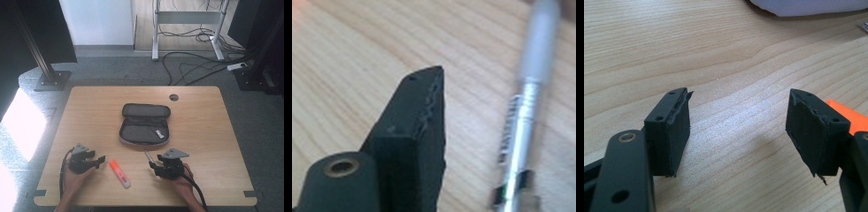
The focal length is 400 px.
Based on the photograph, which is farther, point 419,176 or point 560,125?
point 560,125

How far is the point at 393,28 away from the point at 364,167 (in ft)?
0.363

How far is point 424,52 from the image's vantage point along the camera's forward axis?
0.159 metres

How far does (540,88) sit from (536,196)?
35 mm

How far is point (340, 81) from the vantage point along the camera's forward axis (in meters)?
0.162

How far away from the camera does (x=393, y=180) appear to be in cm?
7.5

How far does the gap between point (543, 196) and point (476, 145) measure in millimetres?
27

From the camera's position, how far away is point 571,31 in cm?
14.6

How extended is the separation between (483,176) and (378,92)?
5.3 cm

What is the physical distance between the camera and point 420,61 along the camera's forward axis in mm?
157

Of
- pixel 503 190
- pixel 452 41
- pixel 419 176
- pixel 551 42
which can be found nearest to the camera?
pixel 419 176

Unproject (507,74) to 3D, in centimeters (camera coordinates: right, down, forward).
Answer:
(2.7, -1.2, 14.3)

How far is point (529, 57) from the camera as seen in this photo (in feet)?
0.438

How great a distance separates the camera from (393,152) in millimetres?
73

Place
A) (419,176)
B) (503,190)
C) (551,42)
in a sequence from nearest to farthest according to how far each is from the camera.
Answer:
(419,176)
(503,190)
(551,42)

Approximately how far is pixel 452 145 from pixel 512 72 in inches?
1.38

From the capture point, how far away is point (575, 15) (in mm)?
150

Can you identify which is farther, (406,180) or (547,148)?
(547,148)

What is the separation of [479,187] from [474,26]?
0.223 ft

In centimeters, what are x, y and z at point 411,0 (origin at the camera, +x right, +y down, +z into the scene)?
(-0.9, -4.7, 17.8)

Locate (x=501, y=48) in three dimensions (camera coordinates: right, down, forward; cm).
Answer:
(2.6, -2.2, 15.0)

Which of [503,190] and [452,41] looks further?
[452,41]

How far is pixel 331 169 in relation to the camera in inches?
2.81
